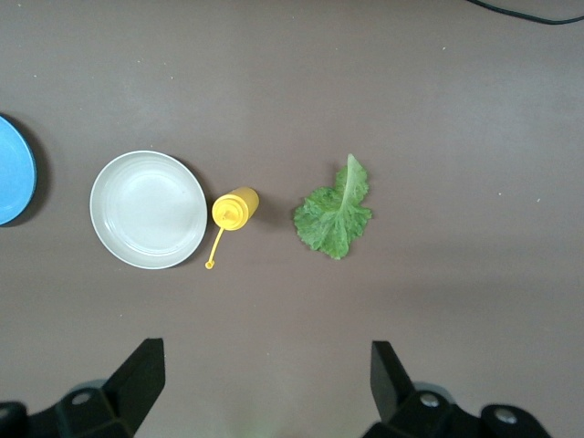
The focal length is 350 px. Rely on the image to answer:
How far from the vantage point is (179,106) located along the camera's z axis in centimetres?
57.4

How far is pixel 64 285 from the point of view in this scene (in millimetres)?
636

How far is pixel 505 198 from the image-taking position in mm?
581

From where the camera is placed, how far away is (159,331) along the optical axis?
0.645m

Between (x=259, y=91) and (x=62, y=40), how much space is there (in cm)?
32.8

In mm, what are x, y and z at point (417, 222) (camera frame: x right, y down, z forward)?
(207, 3, 593)

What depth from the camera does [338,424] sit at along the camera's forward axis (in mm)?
666

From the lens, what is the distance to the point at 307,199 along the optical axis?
57.9 cm

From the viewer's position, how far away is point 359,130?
0.570 meters

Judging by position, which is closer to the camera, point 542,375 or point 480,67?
point 480,67

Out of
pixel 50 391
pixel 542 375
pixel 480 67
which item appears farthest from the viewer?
pixel 50 391

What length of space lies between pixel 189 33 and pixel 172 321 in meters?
0.491

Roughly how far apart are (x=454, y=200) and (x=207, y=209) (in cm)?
41.5

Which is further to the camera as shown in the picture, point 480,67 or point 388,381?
point 480,67

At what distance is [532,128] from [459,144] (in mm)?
117

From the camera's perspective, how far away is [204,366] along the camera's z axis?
654 millimetres

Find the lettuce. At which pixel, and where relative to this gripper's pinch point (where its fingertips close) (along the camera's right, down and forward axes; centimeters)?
(335, 213), offset (7.7, -7.2, 41.0)

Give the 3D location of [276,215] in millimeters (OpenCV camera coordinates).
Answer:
(-31, -8, 600)
